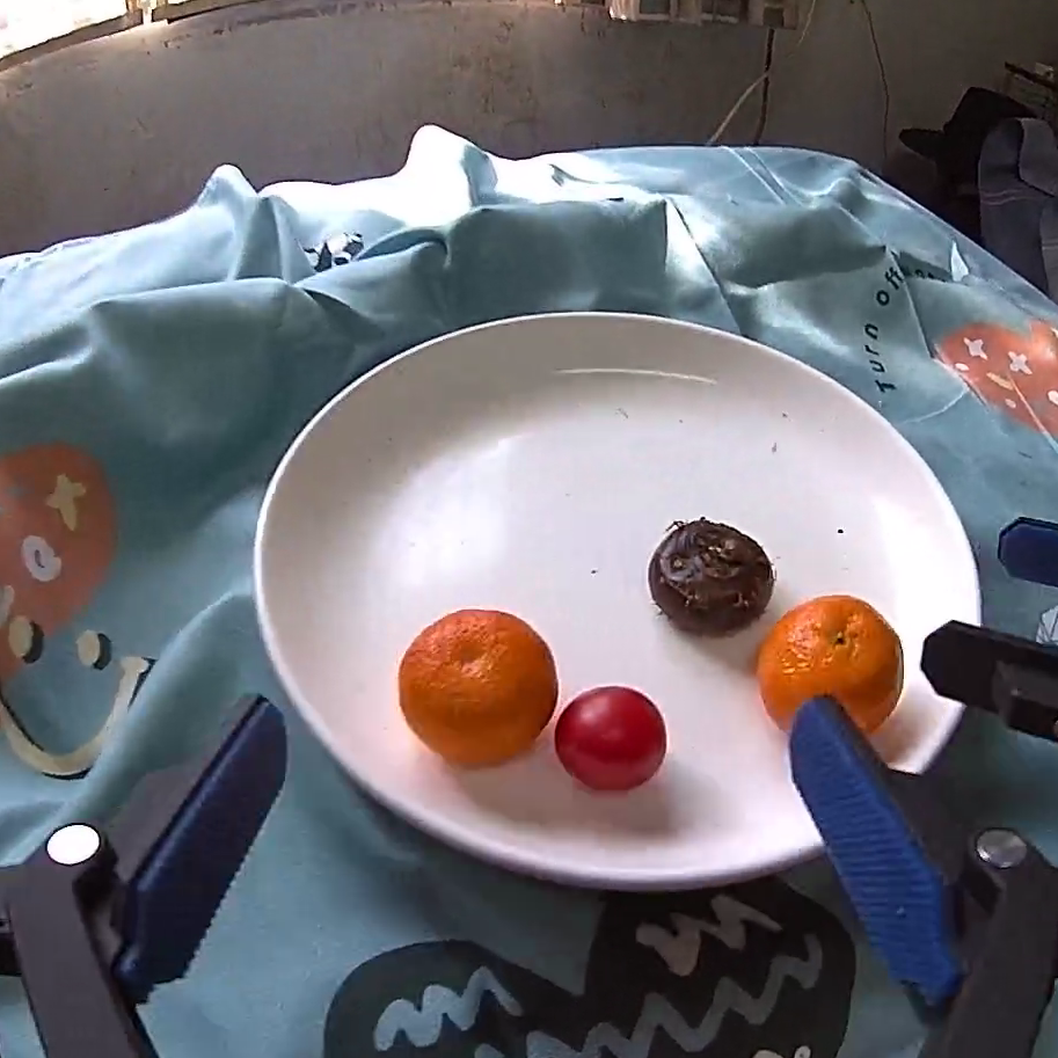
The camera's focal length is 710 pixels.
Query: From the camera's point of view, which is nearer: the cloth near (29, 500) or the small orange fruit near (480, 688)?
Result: small orange fruit
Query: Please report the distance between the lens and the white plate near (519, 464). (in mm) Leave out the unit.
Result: 293
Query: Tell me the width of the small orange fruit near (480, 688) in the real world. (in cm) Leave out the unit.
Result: 4.3
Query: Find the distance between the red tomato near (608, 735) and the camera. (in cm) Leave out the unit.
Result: 18.4
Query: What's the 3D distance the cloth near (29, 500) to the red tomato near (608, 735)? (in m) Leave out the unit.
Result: 0.226
